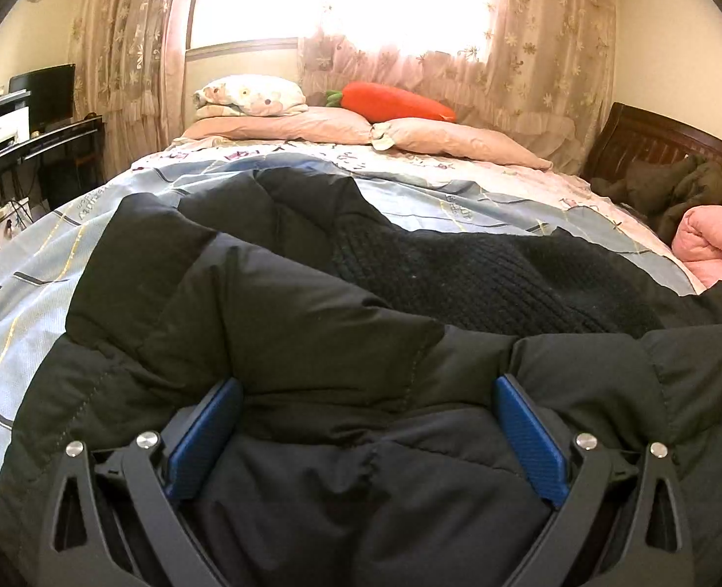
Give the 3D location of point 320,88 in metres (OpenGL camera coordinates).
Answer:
(-0.174, 0.864, -1.052)

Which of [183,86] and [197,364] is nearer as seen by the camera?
[197,364]

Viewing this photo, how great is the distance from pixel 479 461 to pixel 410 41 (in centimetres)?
143.7

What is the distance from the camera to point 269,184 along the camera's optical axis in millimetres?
211

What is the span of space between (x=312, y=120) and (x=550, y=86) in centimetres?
120.7

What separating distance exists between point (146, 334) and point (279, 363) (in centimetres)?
6.1

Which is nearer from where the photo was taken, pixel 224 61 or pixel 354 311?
pixel 354 311

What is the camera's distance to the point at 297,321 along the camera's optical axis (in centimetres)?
10.8

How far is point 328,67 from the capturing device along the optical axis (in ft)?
3.29

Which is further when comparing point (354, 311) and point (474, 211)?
point (474, 211)

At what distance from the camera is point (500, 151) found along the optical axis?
0.92 meters

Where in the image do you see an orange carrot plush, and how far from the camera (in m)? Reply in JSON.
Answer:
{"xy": [394, 102], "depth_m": 1.016}

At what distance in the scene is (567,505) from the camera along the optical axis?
42mm

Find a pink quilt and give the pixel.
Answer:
[713,245]

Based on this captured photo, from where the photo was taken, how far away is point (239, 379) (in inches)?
4.30

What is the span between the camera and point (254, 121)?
826 mm

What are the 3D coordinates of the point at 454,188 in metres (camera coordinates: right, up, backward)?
(0.175, 0.198, -0.523)

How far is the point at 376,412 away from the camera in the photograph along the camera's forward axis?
0.338 feet

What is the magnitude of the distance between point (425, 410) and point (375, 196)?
385 mm

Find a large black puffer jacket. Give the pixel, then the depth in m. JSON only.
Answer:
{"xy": [277, 323], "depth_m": 0.108}
